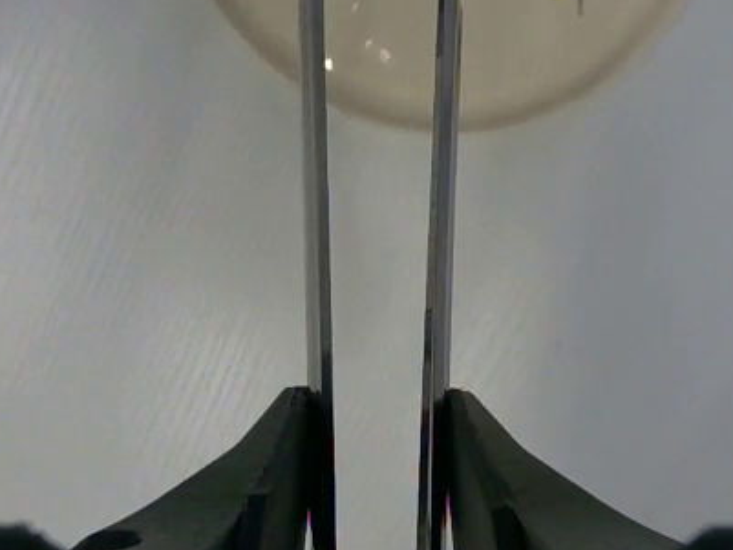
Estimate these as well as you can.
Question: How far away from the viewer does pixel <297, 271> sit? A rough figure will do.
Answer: Around 11 in

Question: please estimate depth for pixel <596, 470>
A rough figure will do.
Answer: Around 13 in

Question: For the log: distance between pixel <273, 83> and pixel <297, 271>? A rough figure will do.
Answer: Around 3 in

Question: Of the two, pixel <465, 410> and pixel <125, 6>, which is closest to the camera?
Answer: Pixel <465, 410>

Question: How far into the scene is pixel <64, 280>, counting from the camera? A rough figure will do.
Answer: Around 11 in

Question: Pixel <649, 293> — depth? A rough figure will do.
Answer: Around 12 in

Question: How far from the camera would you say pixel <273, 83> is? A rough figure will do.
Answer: Around 11 in

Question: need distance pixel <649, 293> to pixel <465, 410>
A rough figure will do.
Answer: Around 9 in

